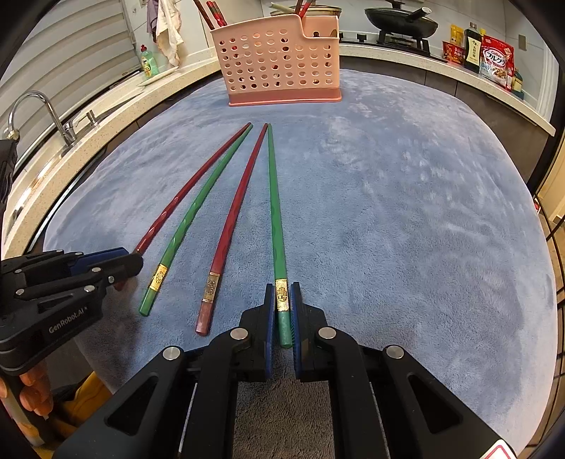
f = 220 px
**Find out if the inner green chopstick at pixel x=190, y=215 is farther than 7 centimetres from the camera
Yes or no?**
yes

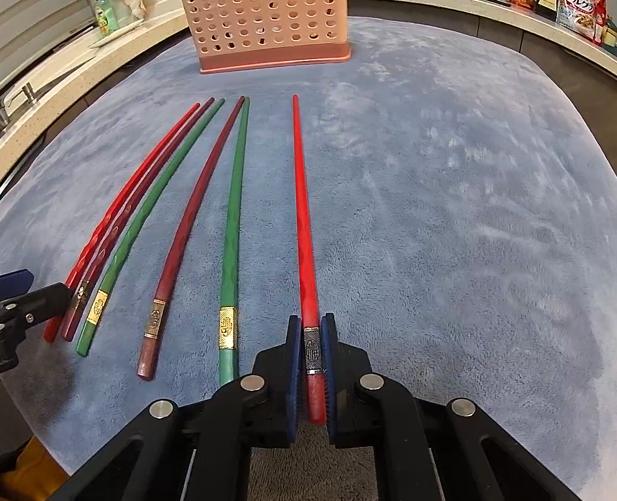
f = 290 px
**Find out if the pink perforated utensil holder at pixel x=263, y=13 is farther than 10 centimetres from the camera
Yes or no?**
yes

